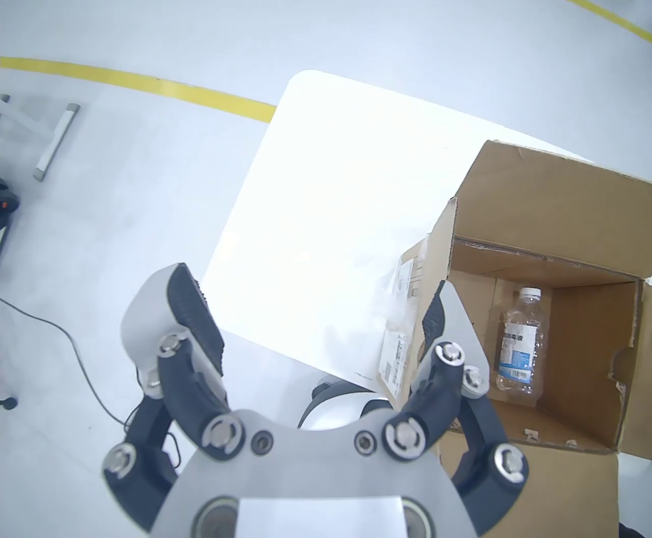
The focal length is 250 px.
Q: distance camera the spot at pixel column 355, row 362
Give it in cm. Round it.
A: about 45 centimeters
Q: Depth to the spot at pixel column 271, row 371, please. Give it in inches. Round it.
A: about 40 inches
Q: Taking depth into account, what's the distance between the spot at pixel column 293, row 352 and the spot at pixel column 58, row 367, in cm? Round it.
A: about 139 centimeters
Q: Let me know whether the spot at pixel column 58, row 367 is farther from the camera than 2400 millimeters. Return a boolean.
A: false
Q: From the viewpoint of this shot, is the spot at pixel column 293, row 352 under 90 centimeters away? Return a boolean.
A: true
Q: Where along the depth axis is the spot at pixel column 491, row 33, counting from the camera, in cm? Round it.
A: about 117 centimeters
